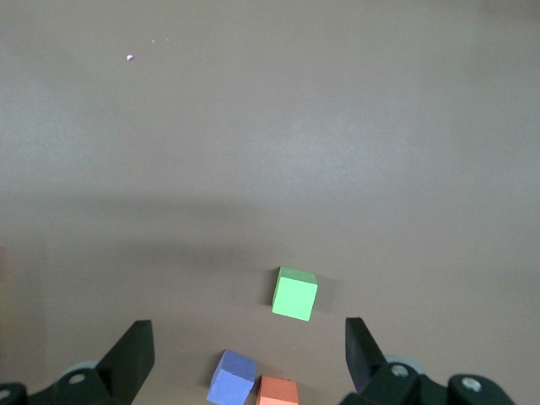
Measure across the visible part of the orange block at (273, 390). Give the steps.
True size ≈ 6.5 cm
Edges: (259, 390), (296, 390)
Apparent size = 296 − 259 = 37 px
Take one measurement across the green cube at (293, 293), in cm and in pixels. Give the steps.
True size ≈ 6.4 cm
Edges: (275, 289), (315, 298)
Apparent size = √((315 − 275)² + (298 − 289)²) = 41 px
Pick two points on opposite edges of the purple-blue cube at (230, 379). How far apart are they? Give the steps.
True size ≈ 6.2 cm
Edges: (215, 373), (250, 388)
Apparent size = √((250 − 215)² + (388 − 373)²) = 38 px
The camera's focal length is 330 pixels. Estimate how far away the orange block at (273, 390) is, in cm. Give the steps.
Distance from the camera = focal length × true size ÷ apparent size = 330 × 6.5 ÷ 37 = 58.0 cm
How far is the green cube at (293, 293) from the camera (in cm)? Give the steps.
Distance from the camera = focal length × true size ÷ apparent size = 330 × 6.4 ÷ 41 = 51.5 cm
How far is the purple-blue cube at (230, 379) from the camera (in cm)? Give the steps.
Distance from the camera = focal length × true size ÷ apparent size = 330 × 6.2 ÷ 38 = 53.8 cm
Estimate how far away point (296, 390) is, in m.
0.557
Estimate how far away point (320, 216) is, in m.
0.552
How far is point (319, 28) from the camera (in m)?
0.523
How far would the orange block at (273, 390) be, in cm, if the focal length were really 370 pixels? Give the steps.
Distance from the camera = focal length × true size ÷ apparent size = 370 × 6.5 ÷ 37 = 65.0 cm
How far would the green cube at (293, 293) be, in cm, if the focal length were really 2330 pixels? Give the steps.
Distance from the camera = focal length × true size ÷ apparent size = 2330 × 6.4 ÷ 41 = 363.7 cm
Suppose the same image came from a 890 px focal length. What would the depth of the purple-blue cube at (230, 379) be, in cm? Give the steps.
Distance from the camera = focal length × true size ÷ apparent size = 890 × 6.2 ÷ 38 = 145.2 cm
